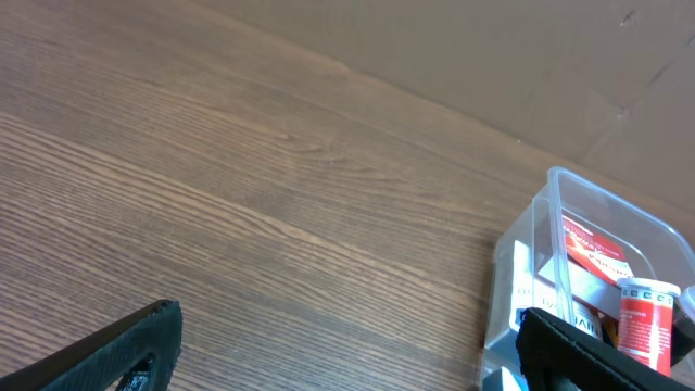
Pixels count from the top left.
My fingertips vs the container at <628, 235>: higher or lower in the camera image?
The fingertips are lower in the camera image.
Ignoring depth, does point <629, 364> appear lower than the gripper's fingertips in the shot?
Yes.
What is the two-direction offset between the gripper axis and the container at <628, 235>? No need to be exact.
It's 10 inches to the right and 4 inches down.
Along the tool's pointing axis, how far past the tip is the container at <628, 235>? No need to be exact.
8 inches forward.
